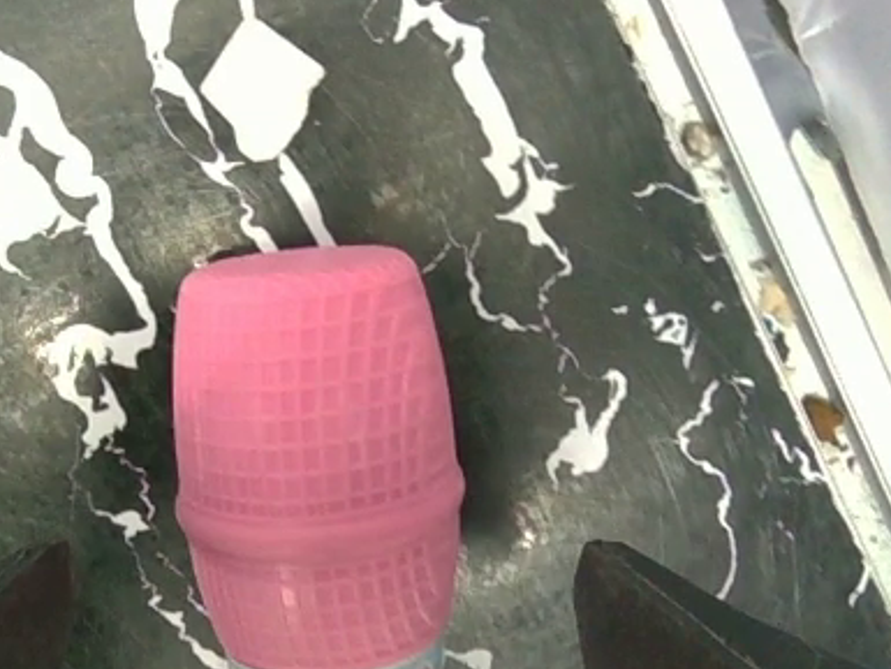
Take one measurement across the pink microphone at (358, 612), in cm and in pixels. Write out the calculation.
Physical size ≈ 3.7 cm
Edges: (214, 620), (450, 608)
Apparent size = √((450 - 214)² + (620 - 608)²) = 236 px
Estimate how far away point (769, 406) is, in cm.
18.7
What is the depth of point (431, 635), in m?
0.156
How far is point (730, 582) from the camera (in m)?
0.195
